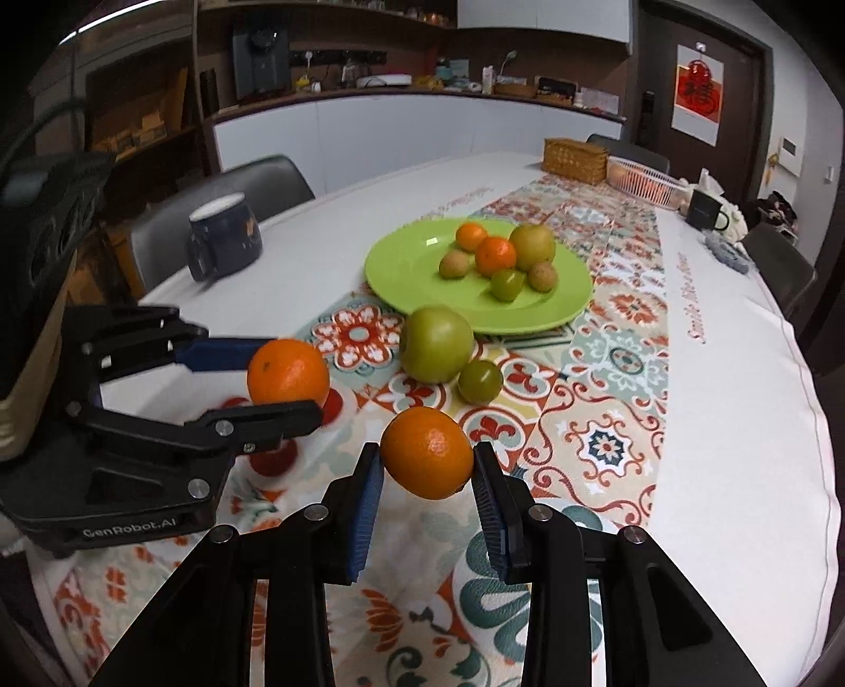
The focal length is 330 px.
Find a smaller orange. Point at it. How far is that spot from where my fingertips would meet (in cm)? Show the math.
Where the fingertips would meet: pixel (430, 453), depth ≈ 12.9 cm
Smaller orange: pixel (426, 451), depth ≈ 10.3 cm
Forward = object depth - fingertip depth = 10.3 - 12.9 = -2.6 cm
Right of the fingertips ≈ -0.1 cm
Down from the fingertips ≈ -0.8 cm
Total distance = √(forward² + right² + down²) = √((-2.6)² + (-0.1)² + (-0.8)²) = 2.7 cm
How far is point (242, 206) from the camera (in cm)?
30.6
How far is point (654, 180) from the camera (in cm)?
57.3
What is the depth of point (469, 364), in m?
0.20
